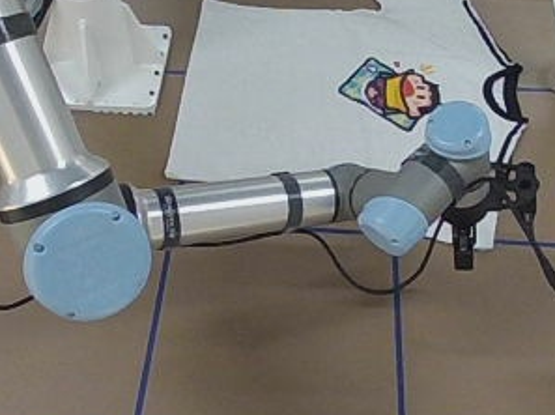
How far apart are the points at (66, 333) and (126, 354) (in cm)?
10.8
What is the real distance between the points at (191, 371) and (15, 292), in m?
0.338
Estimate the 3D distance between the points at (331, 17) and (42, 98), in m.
1.107
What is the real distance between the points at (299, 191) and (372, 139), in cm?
52.3
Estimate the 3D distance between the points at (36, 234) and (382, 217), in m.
0.392
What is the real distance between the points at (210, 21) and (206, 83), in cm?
20.3
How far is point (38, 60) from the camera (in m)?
0.617
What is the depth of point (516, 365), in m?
1.093
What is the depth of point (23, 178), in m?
0.628
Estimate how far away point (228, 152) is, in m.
1.345
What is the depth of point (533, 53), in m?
1.525
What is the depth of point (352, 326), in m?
1.135
